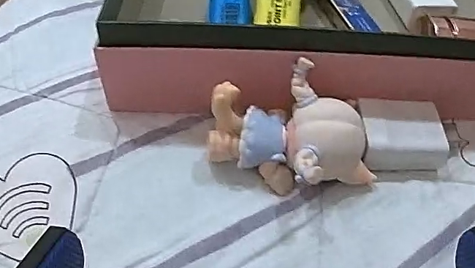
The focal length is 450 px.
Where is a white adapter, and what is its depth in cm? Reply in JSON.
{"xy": [405, 135], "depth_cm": 22.6}
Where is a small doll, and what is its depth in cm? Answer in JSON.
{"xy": [288, 138], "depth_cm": 21.4}
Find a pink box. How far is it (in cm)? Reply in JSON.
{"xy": [335, 80], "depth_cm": 23.0}
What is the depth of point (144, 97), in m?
0.234
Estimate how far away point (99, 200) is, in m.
0.203
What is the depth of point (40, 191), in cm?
19.9
